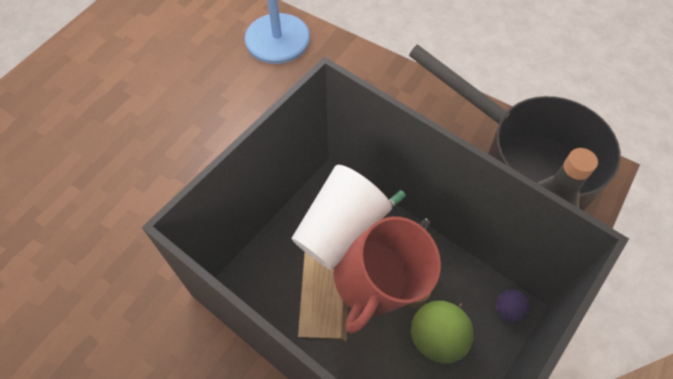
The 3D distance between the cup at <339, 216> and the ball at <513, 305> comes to 281 mm.
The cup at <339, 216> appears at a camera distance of 579 mm.
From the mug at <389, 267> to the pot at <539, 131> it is 396 mm.
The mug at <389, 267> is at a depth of 637 mm.
